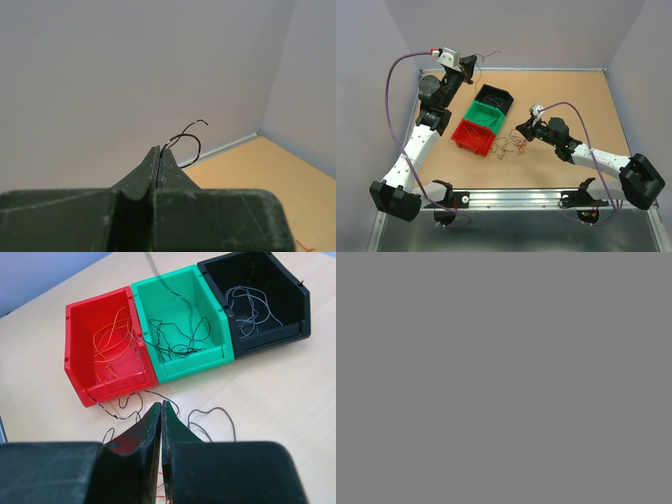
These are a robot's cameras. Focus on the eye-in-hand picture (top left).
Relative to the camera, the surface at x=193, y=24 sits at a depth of 0.549 meters.
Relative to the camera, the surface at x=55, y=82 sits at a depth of 0.452 meters.
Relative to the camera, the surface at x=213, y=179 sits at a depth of 0.735 meters.
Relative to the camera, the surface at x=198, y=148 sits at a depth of 0.820 meters.
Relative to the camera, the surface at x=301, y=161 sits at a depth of 0.806 meters.
